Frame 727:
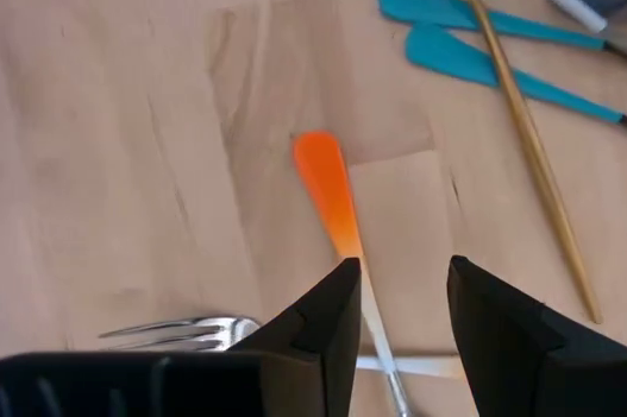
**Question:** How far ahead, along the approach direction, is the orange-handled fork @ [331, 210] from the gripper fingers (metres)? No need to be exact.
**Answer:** 0.06

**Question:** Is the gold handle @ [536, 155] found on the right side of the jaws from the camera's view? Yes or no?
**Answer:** Yes

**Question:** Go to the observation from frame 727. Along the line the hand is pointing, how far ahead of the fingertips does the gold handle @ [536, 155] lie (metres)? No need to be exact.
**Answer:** 0.07

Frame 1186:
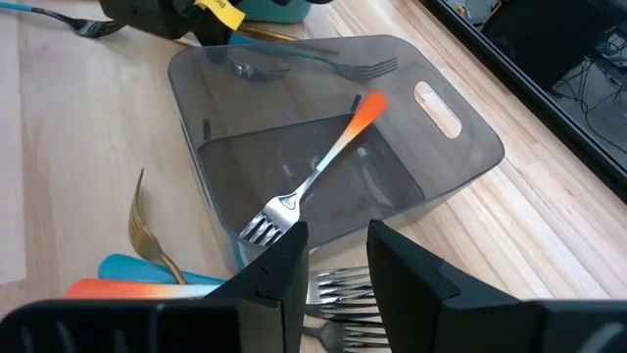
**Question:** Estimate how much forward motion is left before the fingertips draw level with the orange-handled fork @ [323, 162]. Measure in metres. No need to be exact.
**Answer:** 0.15

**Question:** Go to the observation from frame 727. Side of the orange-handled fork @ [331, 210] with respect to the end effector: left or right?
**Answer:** left

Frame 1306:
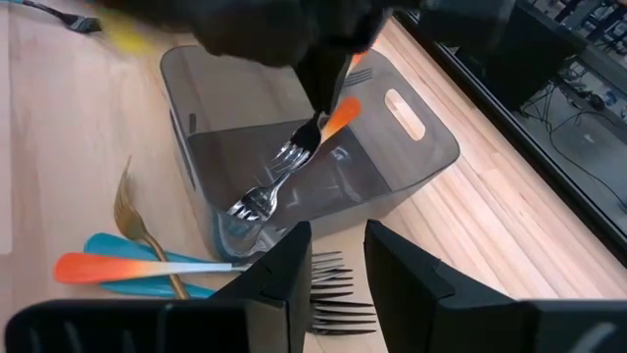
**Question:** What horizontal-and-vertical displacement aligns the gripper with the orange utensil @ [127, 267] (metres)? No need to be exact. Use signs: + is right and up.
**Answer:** -0.12, -0.06

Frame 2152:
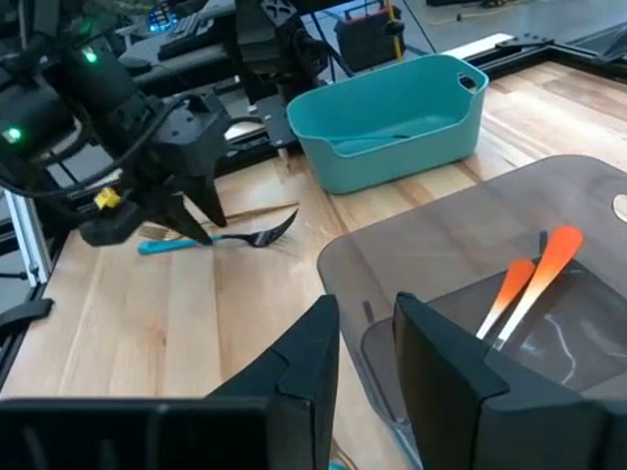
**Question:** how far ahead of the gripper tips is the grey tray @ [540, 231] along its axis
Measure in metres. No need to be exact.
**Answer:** 0.21

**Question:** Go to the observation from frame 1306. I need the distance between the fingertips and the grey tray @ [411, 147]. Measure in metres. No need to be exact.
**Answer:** 0.20

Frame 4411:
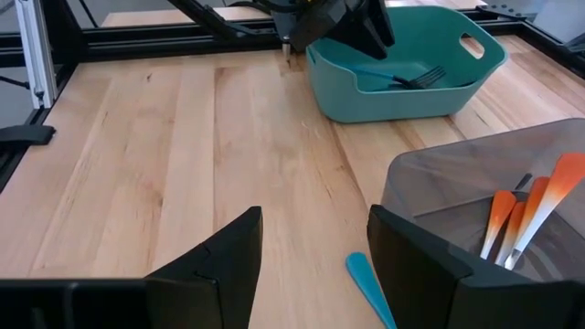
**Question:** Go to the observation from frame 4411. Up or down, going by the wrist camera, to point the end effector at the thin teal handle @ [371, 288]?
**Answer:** down

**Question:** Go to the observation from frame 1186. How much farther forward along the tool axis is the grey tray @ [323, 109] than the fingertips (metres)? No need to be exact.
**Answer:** 0.22

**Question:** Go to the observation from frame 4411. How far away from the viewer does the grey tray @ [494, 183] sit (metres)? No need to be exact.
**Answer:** 0.28

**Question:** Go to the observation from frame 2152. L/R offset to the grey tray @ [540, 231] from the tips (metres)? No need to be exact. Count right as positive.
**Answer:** +0.15

